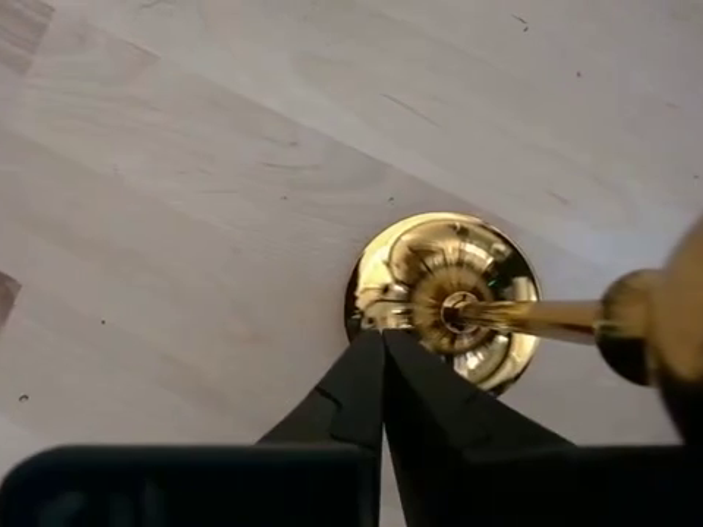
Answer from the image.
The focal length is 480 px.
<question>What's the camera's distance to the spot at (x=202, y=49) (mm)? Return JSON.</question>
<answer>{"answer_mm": 166}</answer>
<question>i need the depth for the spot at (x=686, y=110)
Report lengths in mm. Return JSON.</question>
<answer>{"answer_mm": 171}</answer>
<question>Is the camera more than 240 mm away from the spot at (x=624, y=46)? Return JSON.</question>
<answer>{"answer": false}</answer>
